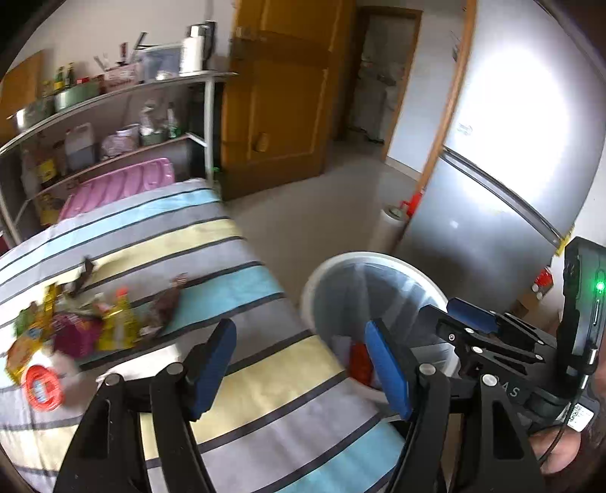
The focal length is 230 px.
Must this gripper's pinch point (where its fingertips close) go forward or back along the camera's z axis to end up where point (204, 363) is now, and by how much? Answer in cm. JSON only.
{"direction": "back", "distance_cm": 5.4}

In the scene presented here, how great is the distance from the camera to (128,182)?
72.0 centimetres

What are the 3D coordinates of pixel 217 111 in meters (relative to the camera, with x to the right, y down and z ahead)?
(-0.409, -0.741, 0.937)

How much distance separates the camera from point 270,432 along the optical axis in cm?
14.0

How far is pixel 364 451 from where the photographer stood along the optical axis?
13.4 centimetres

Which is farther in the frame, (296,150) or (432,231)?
(296,150)

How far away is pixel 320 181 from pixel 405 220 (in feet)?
2.82

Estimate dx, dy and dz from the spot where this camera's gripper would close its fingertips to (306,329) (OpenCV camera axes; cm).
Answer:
(0.6, 3.0, 8.4)

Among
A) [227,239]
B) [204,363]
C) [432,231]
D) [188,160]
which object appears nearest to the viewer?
[204,363]

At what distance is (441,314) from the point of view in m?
0.15

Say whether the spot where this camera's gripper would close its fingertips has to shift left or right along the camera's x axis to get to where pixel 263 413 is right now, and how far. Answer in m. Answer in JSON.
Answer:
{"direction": "left", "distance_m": 0.027}

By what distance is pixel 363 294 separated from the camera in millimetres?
403

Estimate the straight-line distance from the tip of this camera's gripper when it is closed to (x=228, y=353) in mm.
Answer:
46

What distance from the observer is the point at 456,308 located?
0.18 meters

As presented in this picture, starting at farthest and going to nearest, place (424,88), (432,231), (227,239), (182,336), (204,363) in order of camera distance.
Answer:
(424,88), (432,231), (227,239), (182,336), (204,363)

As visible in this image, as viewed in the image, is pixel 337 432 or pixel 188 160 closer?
pixel 337 432

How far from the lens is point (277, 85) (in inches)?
38.08

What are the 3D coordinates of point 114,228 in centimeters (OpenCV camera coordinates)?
(-27.8, -4.8, 26.8)

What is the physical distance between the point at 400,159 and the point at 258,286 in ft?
8.25

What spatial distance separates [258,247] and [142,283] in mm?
819

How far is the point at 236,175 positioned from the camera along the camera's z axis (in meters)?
1.19

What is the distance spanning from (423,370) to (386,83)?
3.87 m

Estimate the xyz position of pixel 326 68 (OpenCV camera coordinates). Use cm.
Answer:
(15.9, -116.0, 104.5)

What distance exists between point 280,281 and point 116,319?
764 millimetres

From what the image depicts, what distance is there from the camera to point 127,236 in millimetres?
261

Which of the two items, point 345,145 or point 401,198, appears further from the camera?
point 345,145

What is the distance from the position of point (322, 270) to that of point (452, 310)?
0.598 feet
